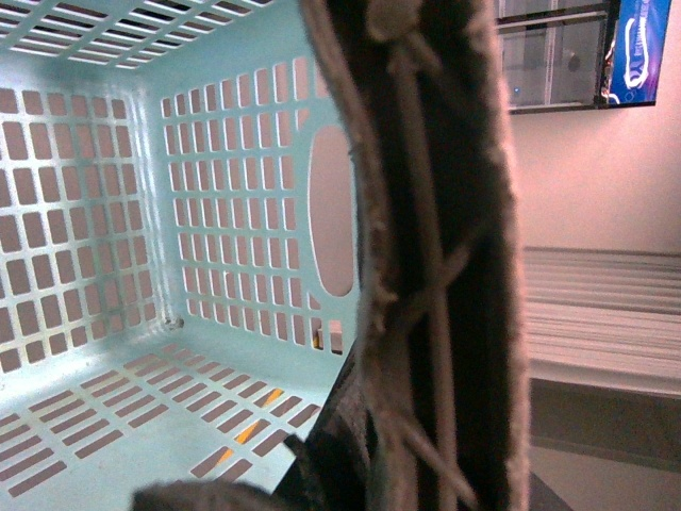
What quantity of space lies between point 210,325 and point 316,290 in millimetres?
113

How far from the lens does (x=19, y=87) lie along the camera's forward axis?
0.246 metres

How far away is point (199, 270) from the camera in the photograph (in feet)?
1.091

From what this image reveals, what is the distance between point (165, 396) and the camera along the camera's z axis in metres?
0.279

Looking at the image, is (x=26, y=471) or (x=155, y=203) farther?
(x=155, y=203)

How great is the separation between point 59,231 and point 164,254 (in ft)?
0.261

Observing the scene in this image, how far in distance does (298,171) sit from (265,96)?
0.167 feet

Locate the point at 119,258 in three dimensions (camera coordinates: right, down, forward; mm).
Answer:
(-164, -2, 314)

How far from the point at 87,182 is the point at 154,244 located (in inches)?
2.67

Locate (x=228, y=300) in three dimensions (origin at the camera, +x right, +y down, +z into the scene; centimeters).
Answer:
(-8.6, 3.0, 32.6)

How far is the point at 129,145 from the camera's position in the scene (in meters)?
0.309

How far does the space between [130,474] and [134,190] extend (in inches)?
7.67

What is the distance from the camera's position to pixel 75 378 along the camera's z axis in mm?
292

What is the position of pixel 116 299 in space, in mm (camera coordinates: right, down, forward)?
(-168, 29, 318)

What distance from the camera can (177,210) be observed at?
0.327 m

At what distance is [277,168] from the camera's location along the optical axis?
0.895ft

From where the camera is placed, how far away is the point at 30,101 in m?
0.252

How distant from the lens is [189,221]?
12.76 inches

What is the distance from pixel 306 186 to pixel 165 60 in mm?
131

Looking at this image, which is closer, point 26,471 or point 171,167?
point 26,471
